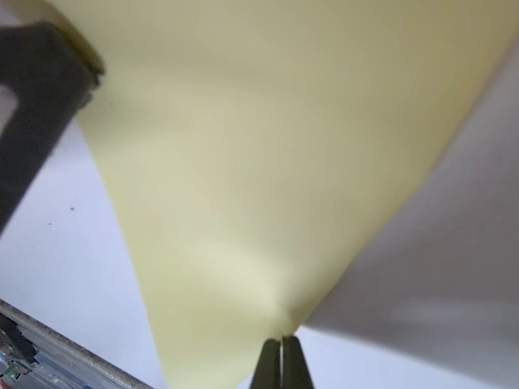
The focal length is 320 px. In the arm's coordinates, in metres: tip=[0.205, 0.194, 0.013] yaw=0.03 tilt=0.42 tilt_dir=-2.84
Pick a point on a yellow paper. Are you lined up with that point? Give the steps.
Yellow paper: at (272, 20)
Spot straight below the gripper: (289, 331)
Error right in the picture ~ -0.001 m
Error up in the picture ~ 0.086 m
Picture right, in the arm's axes = (cos(yaw), sin(yaw)) = (cos(0.03), sin(0.03)) = (1.000, 0.030)
Picture up, in the arm's axes = (-sin(yaw), cos(yaw)) = (-0.030, 1.000)
Move = error right * picture right + error up * picture up = -0.001 * (1.000, 0.030) + 0.086 * (-0.030, 1.000) = (-0.004, 0.086) m
Goal = tip + move = (0.205, 0.194) + (-0.004, 0.086) = (0.201, 0.280) m
Distance to move = sqrt((-0.004)**2 + 0.086**2) = 0.086 m
Lined up (within 0.02 m)? 0.086 >= 0.02, so no
